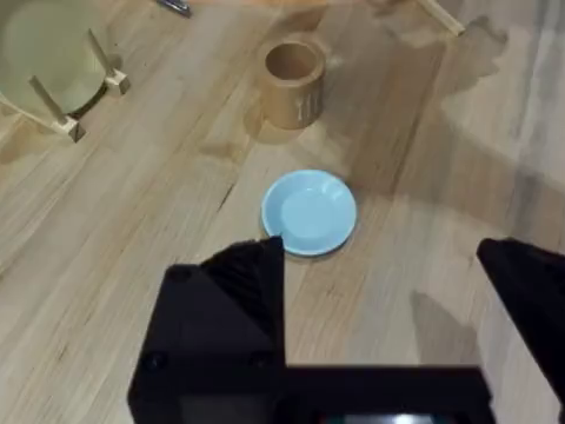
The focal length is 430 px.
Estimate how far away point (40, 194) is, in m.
0.380
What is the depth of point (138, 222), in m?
0.366
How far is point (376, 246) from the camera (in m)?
0.352
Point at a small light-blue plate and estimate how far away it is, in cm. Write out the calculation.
Position in the image: (310, 212)
Endpoints: (260, 213), (356, 213)
Apparent size = 356 − 260 = 96 px
True size ≈ 7.9 cm
Depth = focal length × true size / apparent size = 430 × 7.9 / 96 = 35.4 cm
